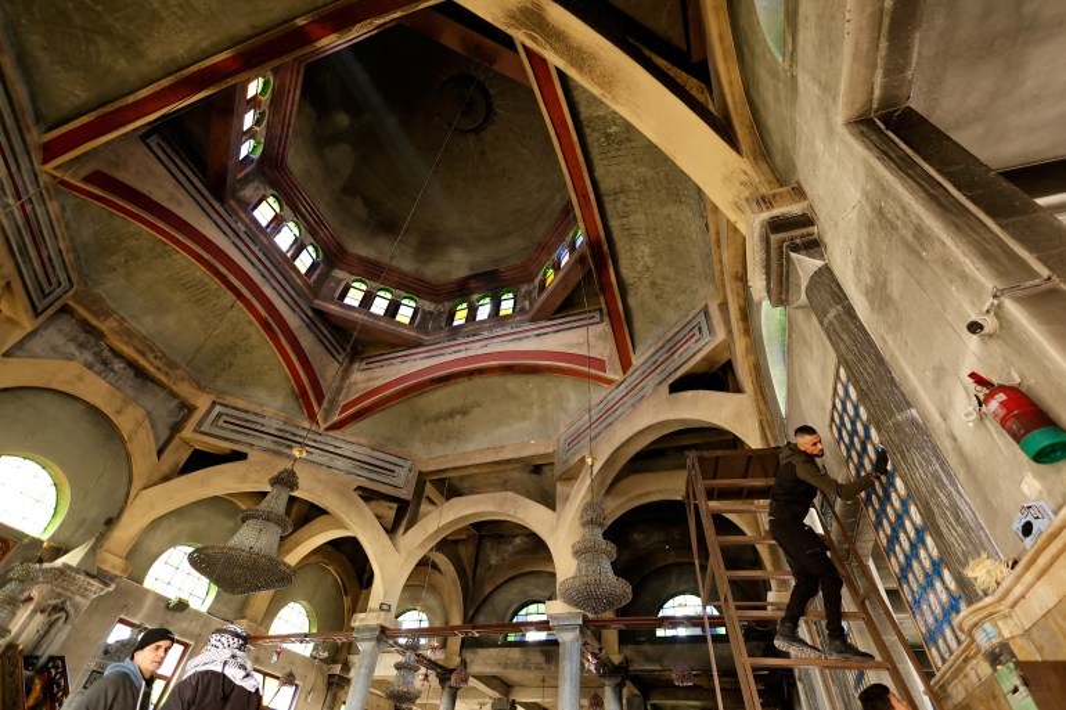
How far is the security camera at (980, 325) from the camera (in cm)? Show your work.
Opposite edges: (966, 327), (998, 323)
True span: about 11.1 cm
Span in the image = sqrt((998 - 966)^2 + (327 - 323)^2) = 32 px
Focal length: about 570 px
Distance from the camera = focal length * true span / span in the image = 570 * 11.1 / 32 = 197.7 cm
